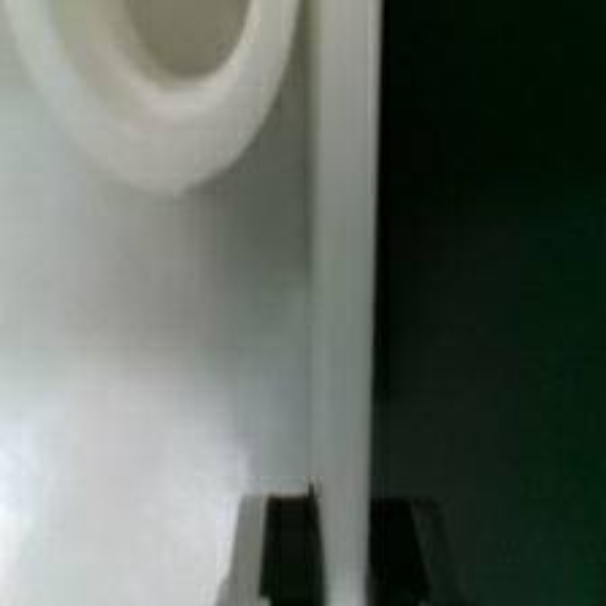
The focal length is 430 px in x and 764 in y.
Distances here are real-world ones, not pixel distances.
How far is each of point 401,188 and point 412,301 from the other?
16 millimetres

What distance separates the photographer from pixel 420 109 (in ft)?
0.316

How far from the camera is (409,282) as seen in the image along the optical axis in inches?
4.09

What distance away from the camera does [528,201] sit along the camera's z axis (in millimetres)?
103

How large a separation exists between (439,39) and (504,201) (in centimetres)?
2.7

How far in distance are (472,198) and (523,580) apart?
6.9 cm

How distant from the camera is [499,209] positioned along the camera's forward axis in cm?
10.3

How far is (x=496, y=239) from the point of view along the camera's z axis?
0.341ft

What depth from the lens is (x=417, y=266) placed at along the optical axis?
0.103 metres

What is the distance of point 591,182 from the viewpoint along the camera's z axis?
0.104 meters

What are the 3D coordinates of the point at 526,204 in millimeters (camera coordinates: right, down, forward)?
(53, -13, 103)

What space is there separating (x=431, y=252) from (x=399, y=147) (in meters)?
0.017

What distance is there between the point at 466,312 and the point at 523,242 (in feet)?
0.054

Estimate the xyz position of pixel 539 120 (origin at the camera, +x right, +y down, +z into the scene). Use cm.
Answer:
(5.4, -2.3, 10.0)

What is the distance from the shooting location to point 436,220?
0.334ft

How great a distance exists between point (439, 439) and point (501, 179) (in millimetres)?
40

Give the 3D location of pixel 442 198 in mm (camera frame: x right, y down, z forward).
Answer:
(32, -13, 101)

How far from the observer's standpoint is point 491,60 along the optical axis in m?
0.096
